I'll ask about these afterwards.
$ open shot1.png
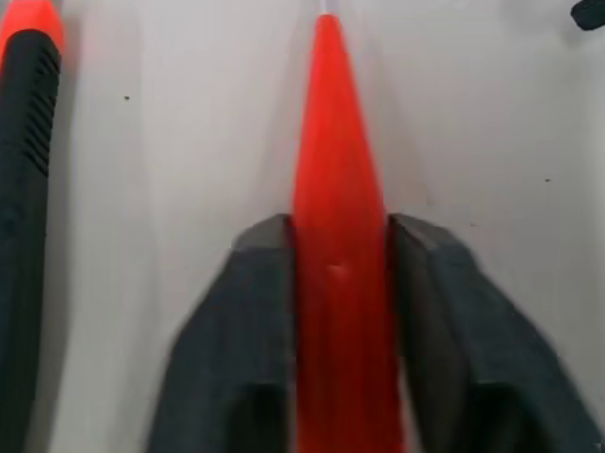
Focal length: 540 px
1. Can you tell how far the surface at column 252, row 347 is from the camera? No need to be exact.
Its depth is about 64 millimeters.
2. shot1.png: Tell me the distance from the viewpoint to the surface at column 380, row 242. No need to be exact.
I'd say 92 millimeters.
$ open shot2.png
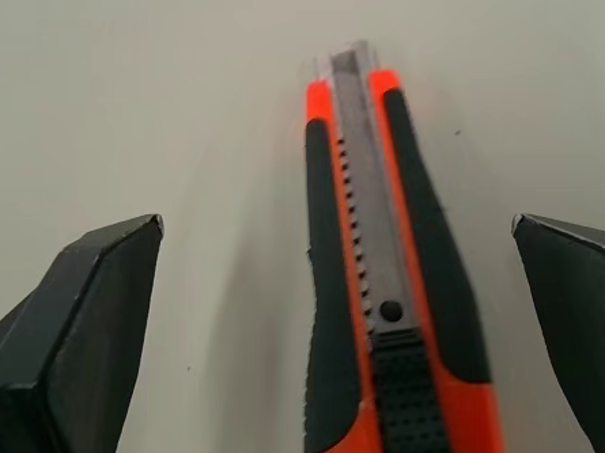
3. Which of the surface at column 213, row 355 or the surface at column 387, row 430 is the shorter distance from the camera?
It looks like the surface at column 387, row 430 is nearer.
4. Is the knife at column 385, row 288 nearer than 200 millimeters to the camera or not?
Yep
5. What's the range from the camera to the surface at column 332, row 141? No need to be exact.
About 130 millimeters.
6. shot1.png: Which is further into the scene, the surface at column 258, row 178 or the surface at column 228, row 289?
The surface at column 258, row 178 sits farther back.
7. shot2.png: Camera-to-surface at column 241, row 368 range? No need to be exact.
It's 121 millimeters away.
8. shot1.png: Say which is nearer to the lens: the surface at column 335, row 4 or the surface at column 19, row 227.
Looks like the surface at column 19, row 227.
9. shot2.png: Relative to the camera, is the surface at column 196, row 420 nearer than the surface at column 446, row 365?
Nope
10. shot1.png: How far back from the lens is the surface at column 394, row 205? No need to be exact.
Roughly 105 millimeters from the viewpoint.
